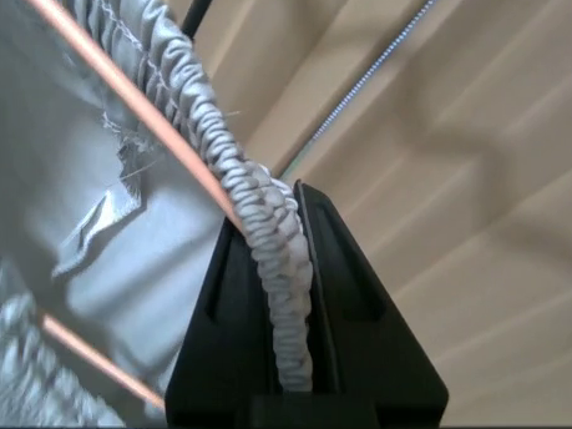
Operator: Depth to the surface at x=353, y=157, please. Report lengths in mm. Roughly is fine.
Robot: 647 mm
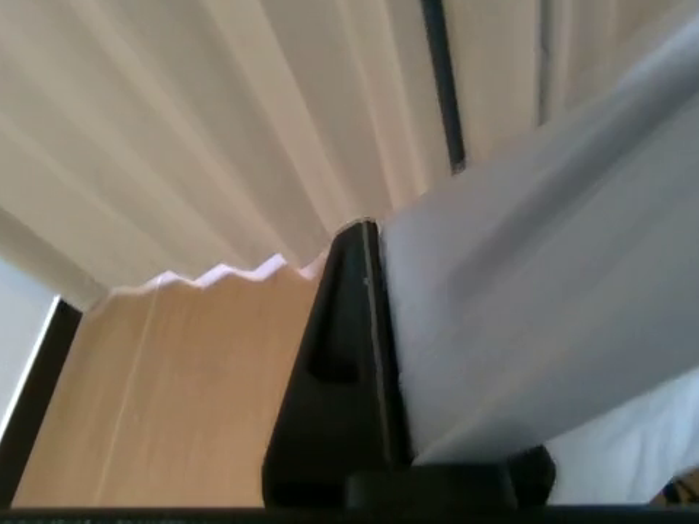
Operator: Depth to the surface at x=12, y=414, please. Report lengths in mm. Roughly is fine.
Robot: 1281 mm
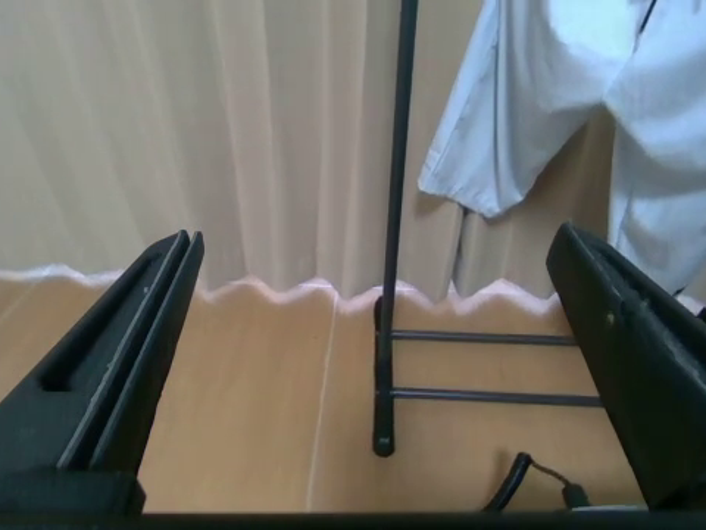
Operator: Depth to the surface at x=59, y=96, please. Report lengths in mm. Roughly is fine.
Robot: 954 mm
